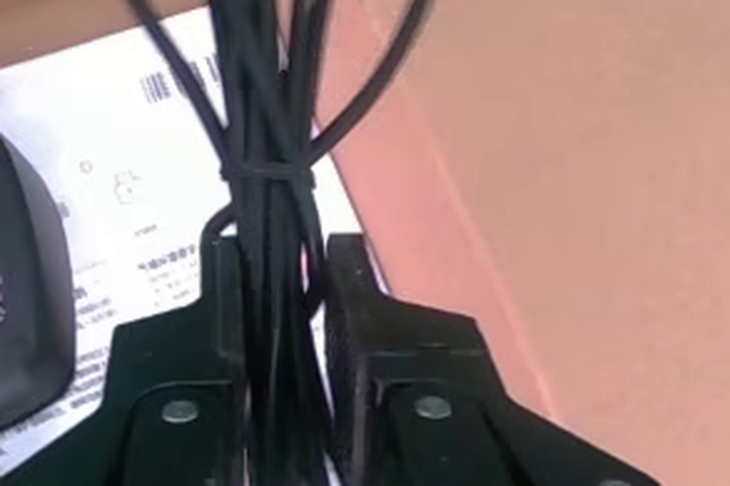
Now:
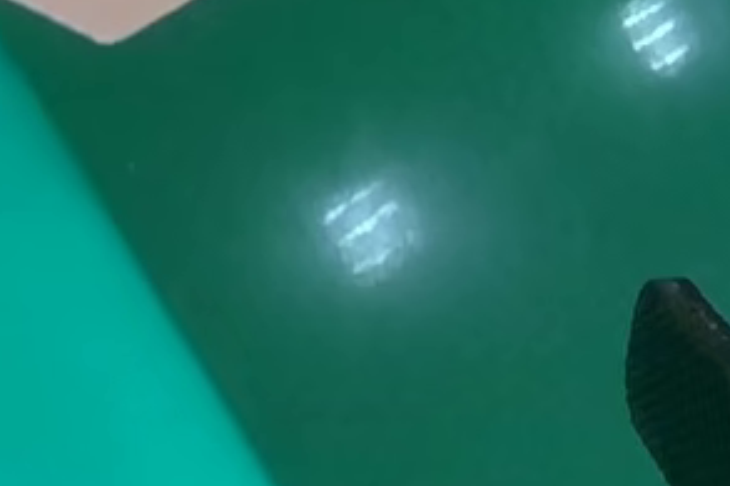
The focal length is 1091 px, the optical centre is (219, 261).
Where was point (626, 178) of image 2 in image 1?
out of view
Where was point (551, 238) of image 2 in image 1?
out of view
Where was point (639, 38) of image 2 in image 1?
out of view
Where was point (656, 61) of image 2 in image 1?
out of view
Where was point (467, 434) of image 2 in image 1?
out of view
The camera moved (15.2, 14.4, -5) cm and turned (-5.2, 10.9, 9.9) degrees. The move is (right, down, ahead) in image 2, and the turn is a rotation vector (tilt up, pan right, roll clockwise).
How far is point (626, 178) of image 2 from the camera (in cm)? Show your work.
Match in image 1: out of view, so can't triangulate
Depth by eye ≈ 54.9 cm
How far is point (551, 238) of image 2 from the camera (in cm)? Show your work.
Match in image 1: out of view, so can't triangulate
Depth by eye ≈ 53.0 cm
